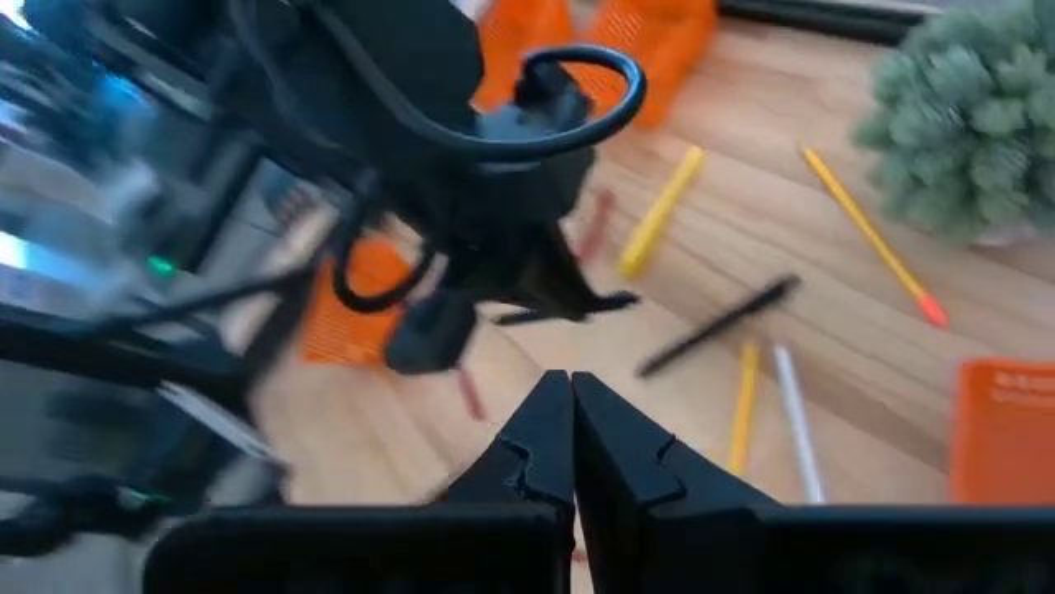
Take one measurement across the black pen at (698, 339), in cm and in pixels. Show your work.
Actual size ≈ 14.3 cm
Edge pixels: (639, 375), (798, 279)
Apparent size = √((798 − 639)² + (375 − 279)²) = 186 px
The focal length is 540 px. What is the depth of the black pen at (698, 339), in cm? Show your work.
Depth = focal length × actual size ÷ apparent size = 540 × 14.3 ÷ 186 = 41.5 cm
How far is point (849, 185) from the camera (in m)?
0.41
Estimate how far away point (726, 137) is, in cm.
48.4
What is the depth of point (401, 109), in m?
0.17
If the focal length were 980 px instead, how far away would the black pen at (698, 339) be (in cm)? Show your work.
Depth = focal length × actual size ÷ apparent size = 980 × 14.3 ÷ 186 = 75.3 cm
